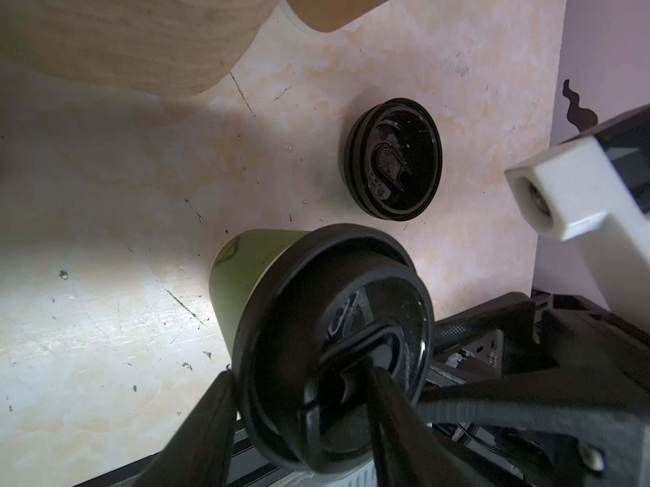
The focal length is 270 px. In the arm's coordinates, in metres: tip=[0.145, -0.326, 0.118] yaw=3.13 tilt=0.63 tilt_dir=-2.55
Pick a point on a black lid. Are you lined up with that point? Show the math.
Black lid: pixel (326, 321)
Where the gripper would land if lowered straight down: (298, 387)
Gap right in the picture ≈ 0.002 m
Gap up in the picture ≈ 0.027 m
Picture right, in the arm's axes = (cos(yaw), sin(yaw)) = (cos(3.13), sin(3.13)) = (-1.000, 0.012)
Picture up, in the arm's axes = (-sin(yaw), cos(yaw)) = (-0.012, -1.000)
Move = gap right × picture right + gap up × picture up = 0.002 × (-1.000, 0.012) + 0.027 × (-0.012, -1.000) = (-0.002, -0.027) m
New position = tip + move = (0.145, -0.326) + (-0.002, -0.027) = (0.143, -0.353) m
Distance to move = √((-0.002)² + (-0.027)²) = 0.027 m
Lined up (within 0.02 m)? 0.027 ≥ 0.02, so no
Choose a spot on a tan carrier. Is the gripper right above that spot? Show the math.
Tan carrier: pixel (107, 41)
Where the gripper would land if lowered straight down: (298, 387)
Gap right in the picture ≈ -0.049 m
Gap up in the picture ≈ 0.103 m
Picture right, in the arm's axes = (cos(yaw), sin(yaw)) = (cos(3.13), sin(3.13)) = (-1.000, 0.012)
Picture up, in the arm's axes = (-sin(yaw), cos(yaw)) = (-0.012, -1.000)
Move = gap right × picture right + gap up × picture up = -0.049 × (-1.000, 0.012) + 0.103 × (-0.012, -1.000) = (0.048, -0.104) m
New position = tip + move = (0.145, -0.326) + (0.048, -0.104) = (0.193, -0.430) m
Distance to move = √(0.048² + (-0.104)²) = 0.115 m
Lined up (within 0.02 m)? 0.115 ≥ 0.02, so no
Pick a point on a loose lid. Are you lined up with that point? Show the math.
Loose lid: pixel (395, 159)
Where the gripper would land if lowered straight down: (298, 387)
Gap right in the picture ≈ 0.154 m
Gap up in the picture ≈ 0.092 m
Picture right, in the arm's axes = (cos(yaw), sin(yaw)) = (cos(3.13), sin(3.13)) = (-1.000, 0.012)
Picture up, in the arm's axes = (-sin(yaw), cos(yaw)) = (-0.012, -1.000)
Move = gap right × picture right + gap up × picture up = 0.154 × (-1.000, 0.012) + 0.092 × (-0.012, -1.000) = (-0.155, -0.090) m
New position = tip + move = (0.145, -0.326) + (-0.155, -0.090) = (-0.010, -0.416) m
Distance to move = √((-0.155)² + (-0.090)²) = 0.179 m
Lined up (within 0.02 m)? 0.179 ≥ 0.02, so no
